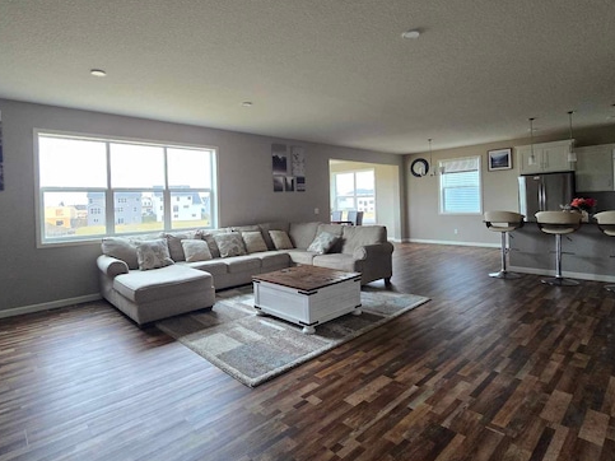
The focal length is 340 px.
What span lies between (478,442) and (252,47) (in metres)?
3.14

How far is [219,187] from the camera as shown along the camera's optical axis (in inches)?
233

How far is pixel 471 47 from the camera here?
3.10 meters

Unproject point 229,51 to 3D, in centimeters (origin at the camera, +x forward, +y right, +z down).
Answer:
(283, -70, -159)

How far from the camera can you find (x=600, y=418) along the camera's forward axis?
2249 mm

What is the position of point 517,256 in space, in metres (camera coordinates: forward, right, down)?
(6.19, 3.48, 0.41)

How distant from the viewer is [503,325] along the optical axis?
3.71 metres

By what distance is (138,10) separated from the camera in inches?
83.0

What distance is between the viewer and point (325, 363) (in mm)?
2857

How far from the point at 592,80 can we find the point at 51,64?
589 centimetres

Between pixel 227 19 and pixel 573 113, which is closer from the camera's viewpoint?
pixel 227 19

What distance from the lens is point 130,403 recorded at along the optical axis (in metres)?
2.24

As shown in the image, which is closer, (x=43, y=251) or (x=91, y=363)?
(x=91, y=363)

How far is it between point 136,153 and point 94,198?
93cm

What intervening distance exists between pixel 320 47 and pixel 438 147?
288 inches

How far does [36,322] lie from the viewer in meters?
3.64

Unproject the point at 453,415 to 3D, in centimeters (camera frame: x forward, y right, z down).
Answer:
(223, 85, 110)

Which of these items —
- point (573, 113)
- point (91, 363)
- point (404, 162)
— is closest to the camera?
point (91, 363)

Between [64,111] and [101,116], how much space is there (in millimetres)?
458

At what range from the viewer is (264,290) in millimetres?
3924

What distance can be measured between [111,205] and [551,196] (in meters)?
8.31

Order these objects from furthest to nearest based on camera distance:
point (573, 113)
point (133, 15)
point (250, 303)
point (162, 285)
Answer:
point (573, 113) → point (250, 303) → point (162, 285) → point (133, 15)

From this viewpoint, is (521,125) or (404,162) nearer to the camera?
(521,125)
